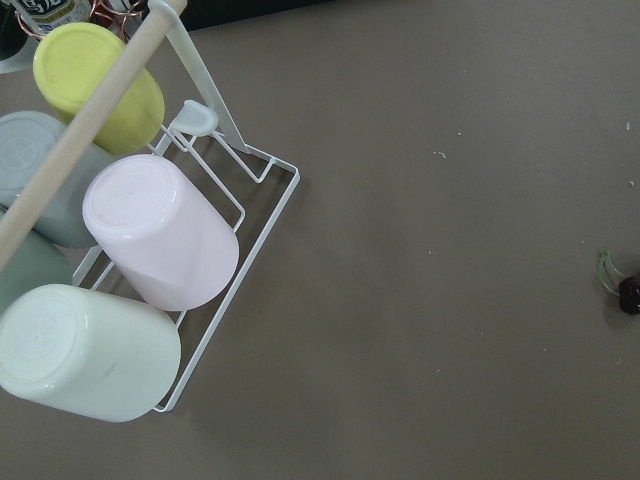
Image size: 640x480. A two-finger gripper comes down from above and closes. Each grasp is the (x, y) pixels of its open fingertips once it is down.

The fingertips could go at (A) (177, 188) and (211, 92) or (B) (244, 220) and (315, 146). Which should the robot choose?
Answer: A

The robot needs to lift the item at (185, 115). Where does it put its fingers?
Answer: [[175, 169], [243, 127]]

